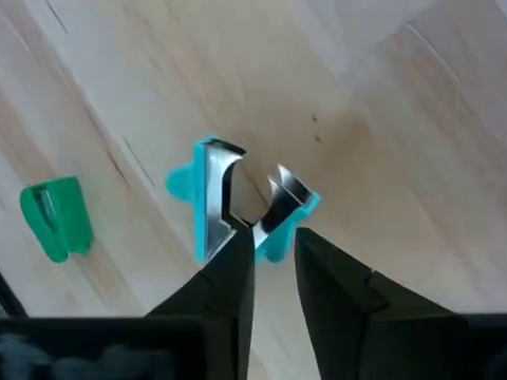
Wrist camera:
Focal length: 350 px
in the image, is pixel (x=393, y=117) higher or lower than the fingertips higher
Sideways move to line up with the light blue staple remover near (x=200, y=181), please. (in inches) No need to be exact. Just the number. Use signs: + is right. -1
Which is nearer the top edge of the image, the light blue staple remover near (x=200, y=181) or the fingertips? the light blue staple remover near (x=200, y=181)
